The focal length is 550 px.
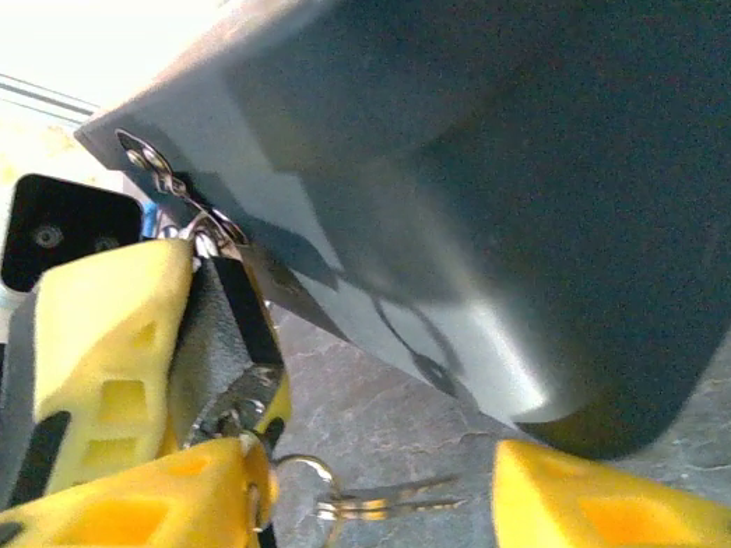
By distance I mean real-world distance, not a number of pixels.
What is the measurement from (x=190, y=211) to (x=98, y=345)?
0.113 feet

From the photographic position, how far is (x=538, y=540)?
2.86 inches

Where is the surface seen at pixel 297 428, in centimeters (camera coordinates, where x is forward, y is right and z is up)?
(28.1, -3.5, -7.9)

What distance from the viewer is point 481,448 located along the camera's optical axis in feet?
0.600

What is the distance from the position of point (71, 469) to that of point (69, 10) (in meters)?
0.710

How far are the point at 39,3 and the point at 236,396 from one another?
2.414ft

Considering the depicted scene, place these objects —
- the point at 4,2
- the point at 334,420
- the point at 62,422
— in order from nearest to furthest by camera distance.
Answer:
1. the point at 62,422
2. the point at 334,420
3. the point at 4,2

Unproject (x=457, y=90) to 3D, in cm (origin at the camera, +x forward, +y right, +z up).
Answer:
(5.6, 0.9, 1.9)

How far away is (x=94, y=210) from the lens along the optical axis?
0.619 feet

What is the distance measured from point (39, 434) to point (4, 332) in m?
0.087

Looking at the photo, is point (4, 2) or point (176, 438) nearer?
point (176, 438)

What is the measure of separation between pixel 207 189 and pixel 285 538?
221 millimetres

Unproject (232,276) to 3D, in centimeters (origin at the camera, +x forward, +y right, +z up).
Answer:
(10.7, -2.6, 0.0)

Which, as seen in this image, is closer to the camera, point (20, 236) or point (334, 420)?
point (20, 236)

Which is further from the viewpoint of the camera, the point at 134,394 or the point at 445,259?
the point at 134,394

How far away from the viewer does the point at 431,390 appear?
8.16 inches

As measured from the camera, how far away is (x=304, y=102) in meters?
0.061

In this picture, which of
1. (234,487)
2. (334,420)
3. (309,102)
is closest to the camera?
(309,102)

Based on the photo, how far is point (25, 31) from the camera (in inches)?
27.10

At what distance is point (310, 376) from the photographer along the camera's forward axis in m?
0.280

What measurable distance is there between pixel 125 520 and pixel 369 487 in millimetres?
165

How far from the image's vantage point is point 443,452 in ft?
0.644

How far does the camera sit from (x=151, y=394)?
109 mm
